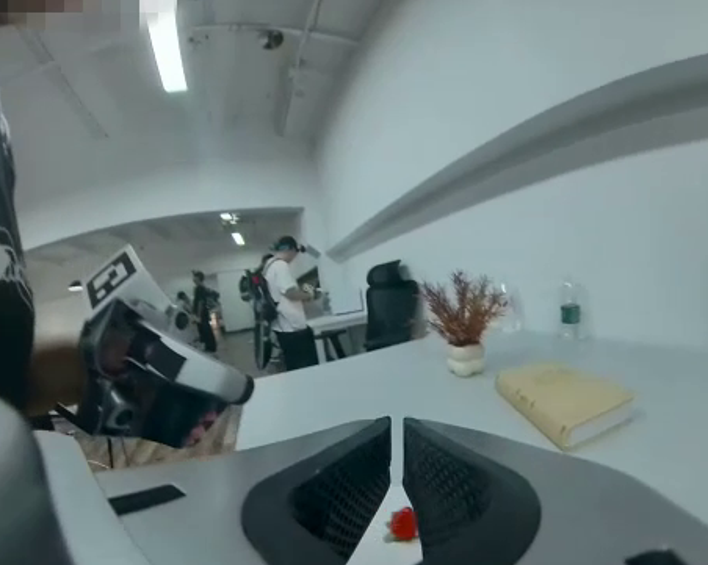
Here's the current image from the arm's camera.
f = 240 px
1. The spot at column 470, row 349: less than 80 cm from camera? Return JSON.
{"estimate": true}
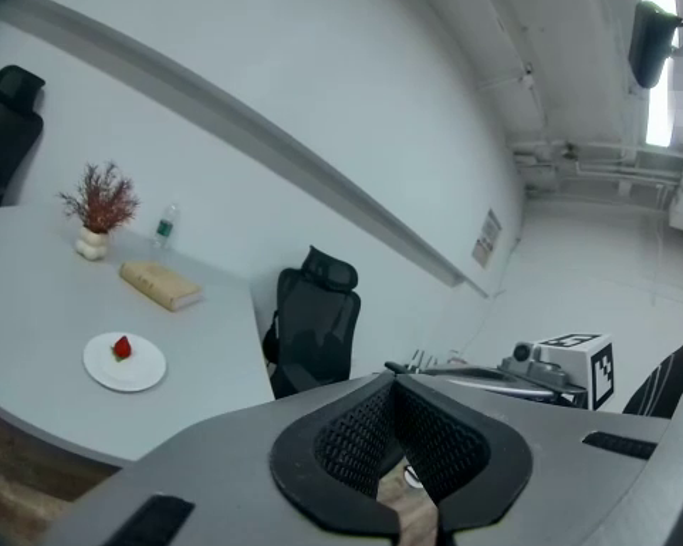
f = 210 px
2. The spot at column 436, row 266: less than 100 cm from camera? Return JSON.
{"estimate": false}
